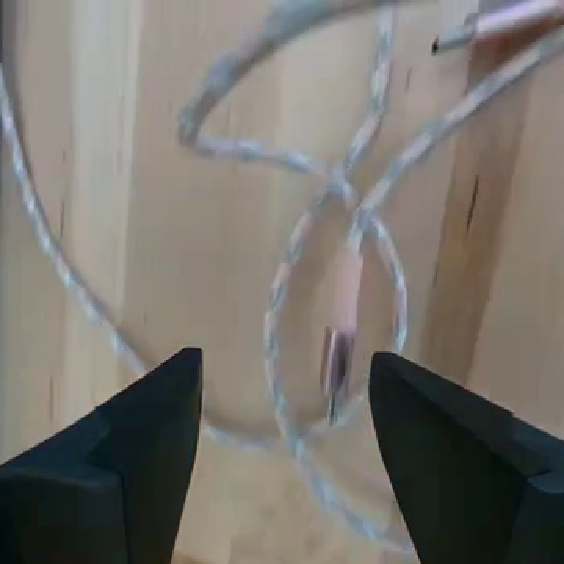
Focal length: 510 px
Q: Need the left-right offset of the USB plug at (x=340, y=348) wrt the fingertips.
A: 1.6 cm right
Q: How much farther forward along the tool axis is the USB plug at (x=340, y=348) than the fingertips?
A. 1.5 cm B. 2.6 cm
A: B. 2.6 cm
